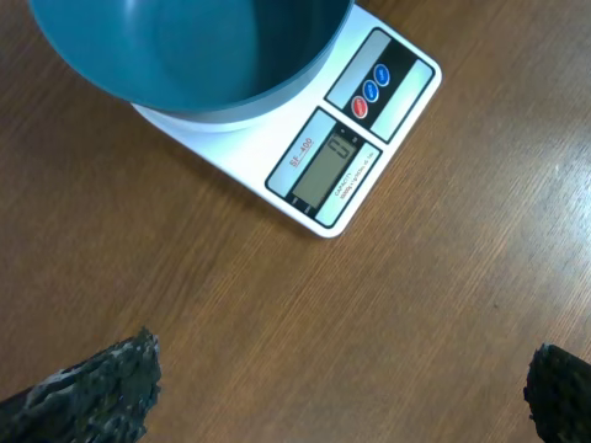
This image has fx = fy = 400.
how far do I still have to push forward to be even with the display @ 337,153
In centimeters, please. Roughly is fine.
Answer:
Approximately 20 centimeters.
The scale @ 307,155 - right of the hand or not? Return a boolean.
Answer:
False
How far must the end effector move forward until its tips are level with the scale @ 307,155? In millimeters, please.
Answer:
Approximately 198 millimeters.
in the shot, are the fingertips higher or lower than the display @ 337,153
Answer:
Lower.
